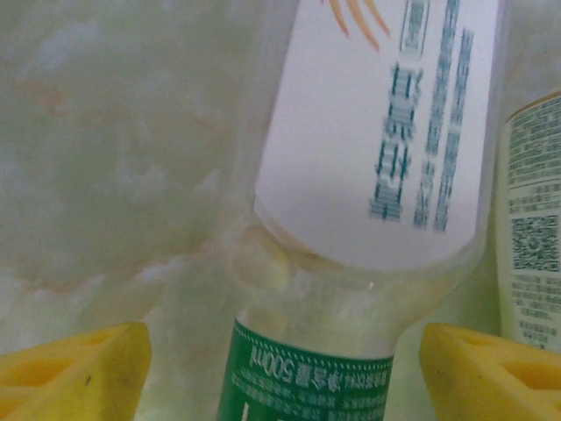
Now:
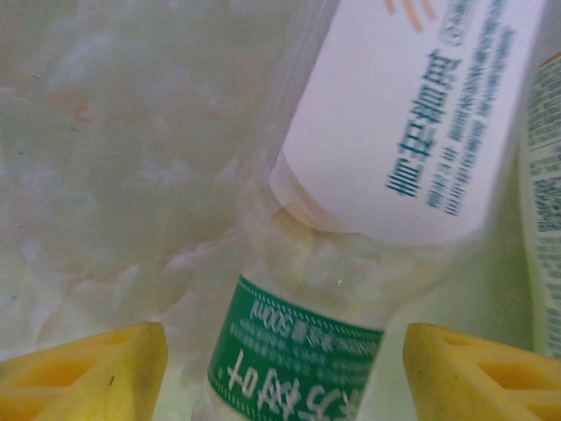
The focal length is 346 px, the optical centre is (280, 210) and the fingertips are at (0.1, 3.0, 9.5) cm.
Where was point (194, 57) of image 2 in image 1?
[181, 60]
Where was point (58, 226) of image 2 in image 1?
[15, 227]
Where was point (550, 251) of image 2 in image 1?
[525, 289]
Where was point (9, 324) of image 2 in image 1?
out of view
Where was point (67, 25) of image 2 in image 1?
[46, 10]
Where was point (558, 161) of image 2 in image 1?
[537, 202]
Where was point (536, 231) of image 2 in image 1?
[512, 269]
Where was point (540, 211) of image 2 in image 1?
[516, 249]
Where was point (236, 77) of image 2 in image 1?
[223, 85]
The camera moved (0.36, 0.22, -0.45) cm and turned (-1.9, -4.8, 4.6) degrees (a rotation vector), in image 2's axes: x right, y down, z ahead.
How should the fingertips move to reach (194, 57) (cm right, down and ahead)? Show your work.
In image 1: (181, 60)
Lens distortion: small
With the camera's turn undone = (181, 60) rotated by (1.9, 4.8, -4.6) degrees = (198, 57)
Parallax in x = 198 - 194 = 4 px, too small to triangulate
Depth by eye ≈ 12.7 cm
Right of the camera = (x - centre x) × depth / focal length = (194 - 280) × 12.7 / 346 = -3.2 cm
Down from the camera = (y - centre y) × depth / focal length = (57 - 210) × 12.7 / 346 = -5.6 cm
From the fingertips = (right, down, depth) - fingertips = (-3.2, -5.6, 12.7) - (0.1, 3.0, 9.5) = (-3.3, -8.6, 3.2) cm
Would closing now pinch that exact spot? no
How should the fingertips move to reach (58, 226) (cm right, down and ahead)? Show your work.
In image 1: (15, 227)
Lens distortion: small
With the camera's turn undone = (15, 227) rotated by (1.9, 4.8, -4.6) degrees = (60, 234)
Parallax in y = 234 - 226 = 8 px, too small to triangulate
Depth by eye ≈ 11.6 cm
Right of the camera ≈ -7.6 cm
Down from the camera ≈ 0.6 cm
From the fingertips = (right, down, depth) - fingertips = (-7.6, 0.6, 11.6) - (0.1, 3.0, 9.5) = (-7.7, -2.4, 2.1) cm
Would closing now pinch that exact spot? no
